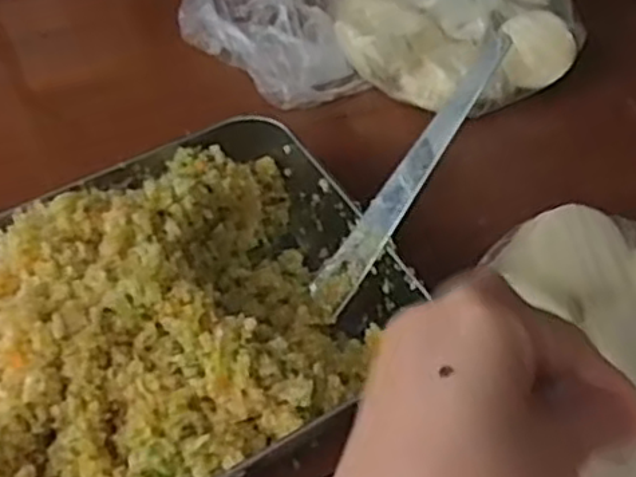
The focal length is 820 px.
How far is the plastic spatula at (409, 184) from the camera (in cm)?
40.1
